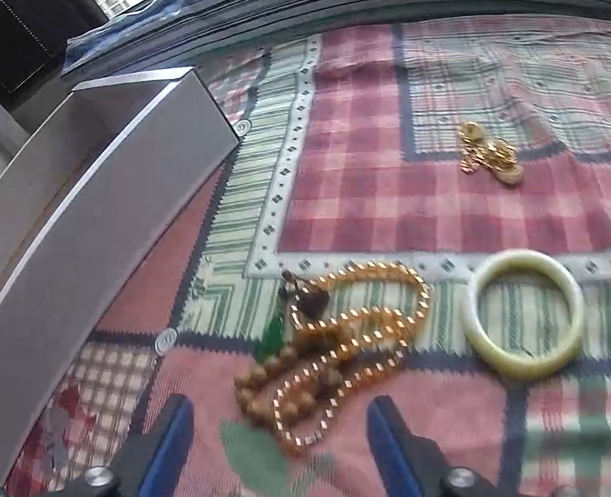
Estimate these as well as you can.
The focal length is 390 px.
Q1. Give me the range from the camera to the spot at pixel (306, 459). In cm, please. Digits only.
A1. 19.6

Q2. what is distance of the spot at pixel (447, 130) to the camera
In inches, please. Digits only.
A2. 12.1

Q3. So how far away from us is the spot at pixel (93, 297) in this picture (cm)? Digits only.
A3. 30.9

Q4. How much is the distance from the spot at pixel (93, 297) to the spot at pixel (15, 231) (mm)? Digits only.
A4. 305

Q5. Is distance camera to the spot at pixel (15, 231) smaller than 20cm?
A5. no

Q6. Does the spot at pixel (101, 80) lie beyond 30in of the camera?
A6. no

